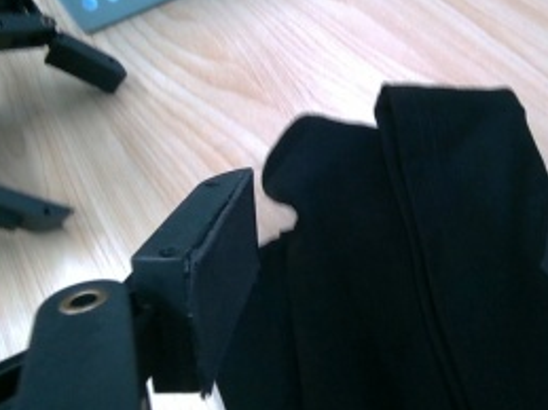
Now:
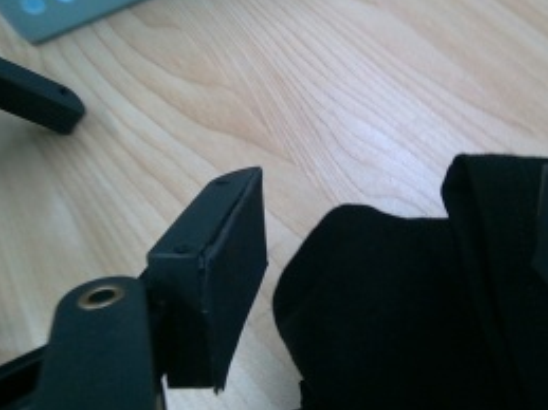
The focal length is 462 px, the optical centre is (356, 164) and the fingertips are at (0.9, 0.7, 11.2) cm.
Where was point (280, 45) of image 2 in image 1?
[271, 31]
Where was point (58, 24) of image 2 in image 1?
[106, 18]
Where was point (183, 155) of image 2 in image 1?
[199, 105]
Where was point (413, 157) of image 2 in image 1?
[366, 104]
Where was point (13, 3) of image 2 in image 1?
[76, 2]
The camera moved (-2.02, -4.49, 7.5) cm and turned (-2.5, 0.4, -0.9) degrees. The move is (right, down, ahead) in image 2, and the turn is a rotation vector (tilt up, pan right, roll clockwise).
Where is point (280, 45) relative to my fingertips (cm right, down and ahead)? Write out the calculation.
In image 1: (271, 31)
Lens distortion: small
Without the rotation = (271, 31) rotated by (2.5, -0.4, 0.9) degrees = (269, 7)
Parallax in y = 7 - 45 = -38 px
Pixels from centre = 7 - 164 = -157 px
Depth = (focal length × move down - pixels from centre × move ahead) / parallax = (462 × (-4.49) - (-157) × 7.5) / (-38) = (-2074.38 - (-1177.5)) / (-38) = -896.88 / (-38) = 23.6 cm
Right of the camera = (x - centre x) × depth / focal length = (280 - 356) × 23.6 / 462 = -3.9 cm
Down from the camera = (y - centre y) × depth / focal length = (45 - 164) × 23.6 / 462 = -6.1 cm
Offset = (right, down, depth) - fingertips = (-3.9, -6.1, 23.6) - (0.9, 0.7, 11.2) = (-4.8, -6.8, 12.4) cm
Between the fingers? no
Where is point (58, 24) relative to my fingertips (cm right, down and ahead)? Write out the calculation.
In image 1: (106, 18)
Lens distortion: small
Without the rotation = (106, 18) rotated by (2.5, -0.4, 0.9) degrees = (101, -9)
Parallax in x = 101 - 58 = 43 px
Pixels from centre = 101 - 356 = -255 px
Depth = (focal length × move right - pixels from centre × move ahead) / parallax = (462 × (-2.02) - (-255) × 7.5) / 43 = (-933.24 - (-1912.5)) / 43 = 979.26 / 43 = 22.8 cm
Right of the camera ≈ -14.9 cm
Down from the camera ≈ -7.0 cm
Offset = (right, down, depth) - fingertips = (-14.9, -7.0, 22.8) - (0.9, 0.7, 11.2) = (-15.8, -7.7, 11.6) cm
Between the fingers? no
